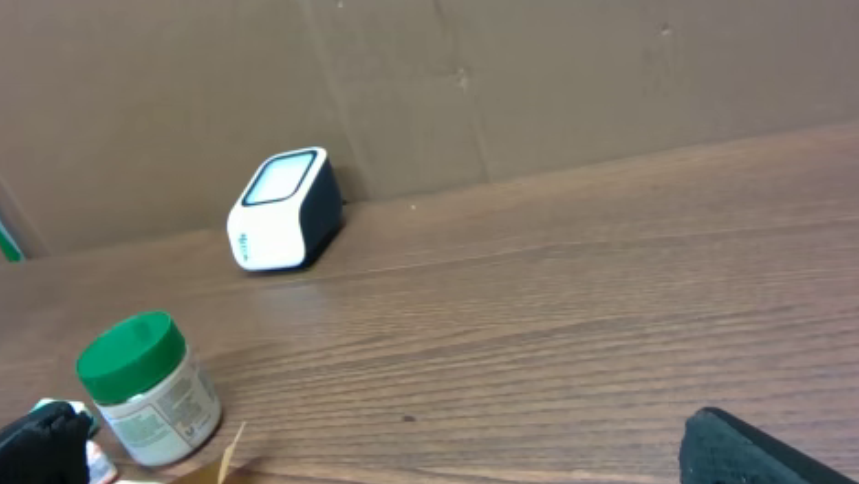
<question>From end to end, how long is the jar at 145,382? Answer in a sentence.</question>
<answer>The longest side of the jar at 145,382 is approximately 0.098 m.</answer>
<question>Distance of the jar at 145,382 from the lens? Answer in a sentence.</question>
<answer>The photo places the jar at 145,382 at a depth of 0.369 m.</answer>
